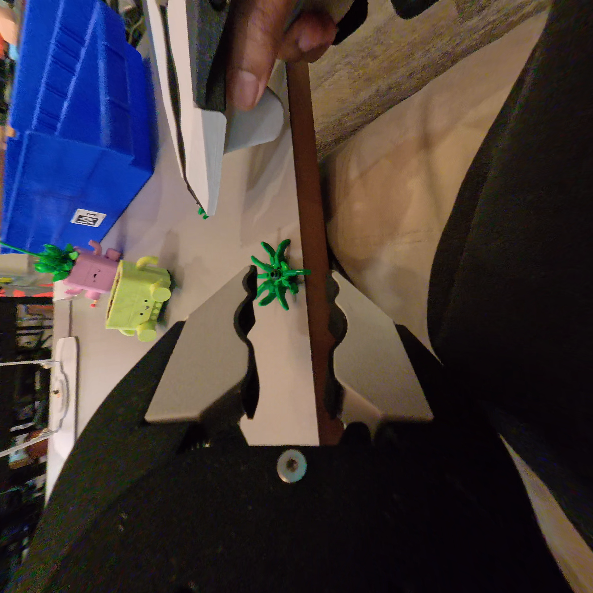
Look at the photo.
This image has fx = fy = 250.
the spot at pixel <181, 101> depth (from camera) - 122 millimeters
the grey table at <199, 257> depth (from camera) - 228 millimeters
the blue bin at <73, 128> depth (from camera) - 404 millimeters
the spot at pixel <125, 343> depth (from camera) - 324 millimeters
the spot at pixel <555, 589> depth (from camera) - 39 millimeters
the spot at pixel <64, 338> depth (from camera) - 515 millimeters
